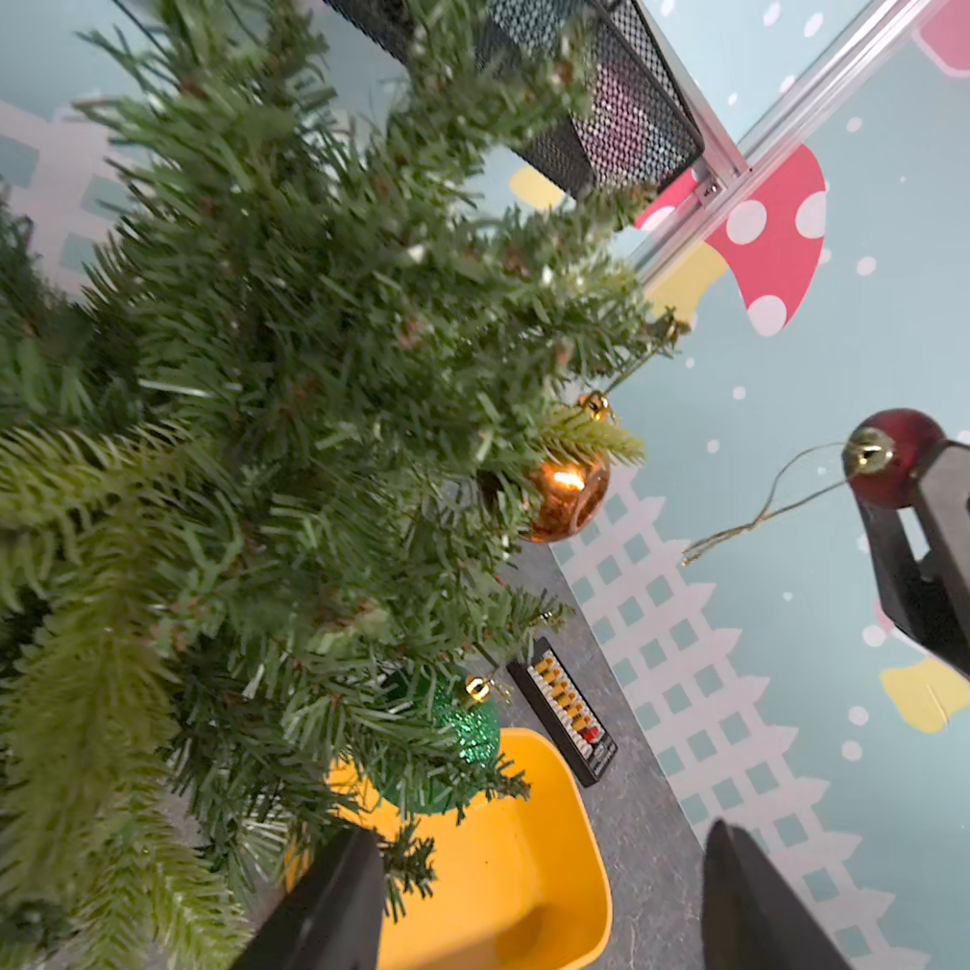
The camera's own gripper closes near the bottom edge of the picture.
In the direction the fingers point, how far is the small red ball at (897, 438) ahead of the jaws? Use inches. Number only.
4.5
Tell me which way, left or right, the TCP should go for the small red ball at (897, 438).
right
